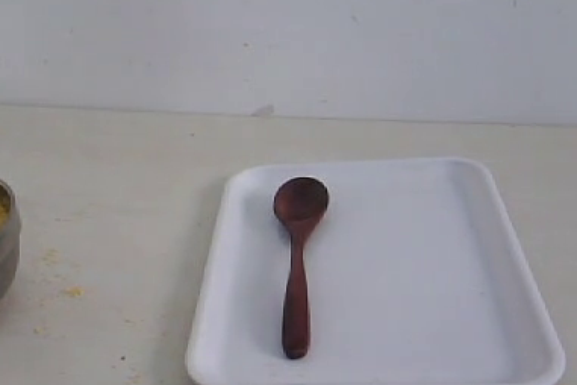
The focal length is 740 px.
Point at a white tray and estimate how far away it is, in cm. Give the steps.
Location: (426, 303)
Edge pixels: (205, 278), (532, 278)
Apparent size = 532 - 205 = 327 px
True size ≈ 19.6 cm
Distance from the camera = focal length · true size / apparent size = 740 · 19.6 / 327 = 44.4 cm
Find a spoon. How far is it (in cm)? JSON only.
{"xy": [302, 199], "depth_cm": 52.8}
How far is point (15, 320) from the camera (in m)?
0.46
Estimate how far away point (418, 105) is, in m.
0.65
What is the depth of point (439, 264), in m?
0.48
